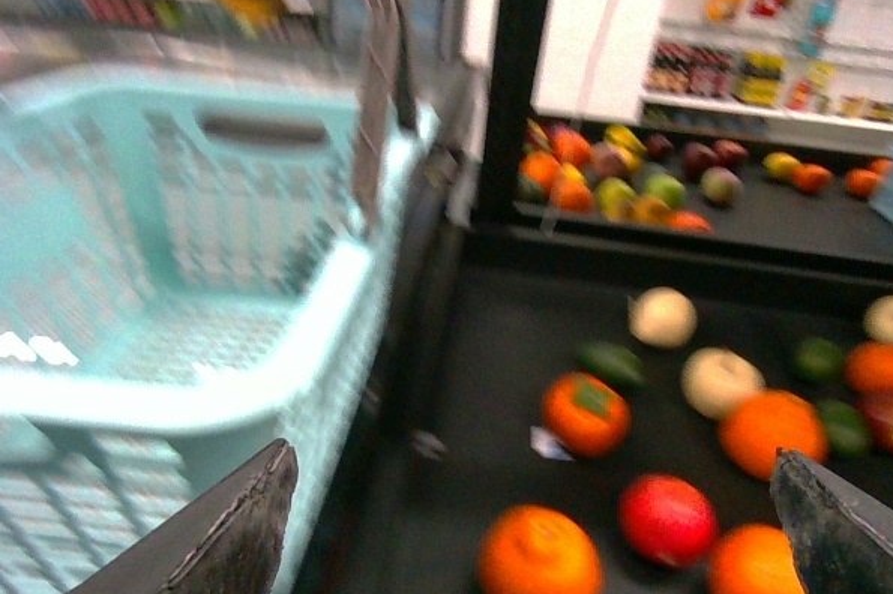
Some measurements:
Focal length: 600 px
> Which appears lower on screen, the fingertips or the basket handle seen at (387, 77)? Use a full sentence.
The fingertips are lower in the photo.
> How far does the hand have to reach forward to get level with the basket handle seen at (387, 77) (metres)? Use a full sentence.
Along the gripper's pointing direction, the basket handle seen at (387, 77) lies ahead of the fingertips by 0.208 metres.
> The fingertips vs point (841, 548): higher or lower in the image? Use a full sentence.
The fingertips are higher in the image.
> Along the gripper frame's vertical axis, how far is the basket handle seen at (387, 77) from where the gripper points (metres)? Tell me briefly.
You'd move 0.037 metres up.
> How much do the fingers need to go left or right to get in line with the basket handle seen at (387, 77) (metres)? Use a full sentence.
I need to move sideways to line up with the basket handle seen at (387, 77), and the move is 0.049 metres left.
